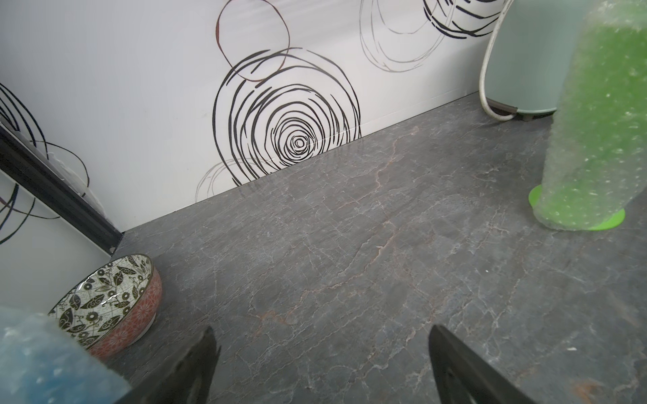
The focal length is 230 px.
[request] Tell me the sideways distance I'd have to cover to line up with the bubble wrap at column 576, row 178. A rough figure will do.
[reply] 9 inches to the right.
[request] Suppose you drive the end effector forward by 2 inches. Would you still come up short of the bubble wrap at column 576, row 178? Write 1 for yes and 0 for no.
[reply] 1
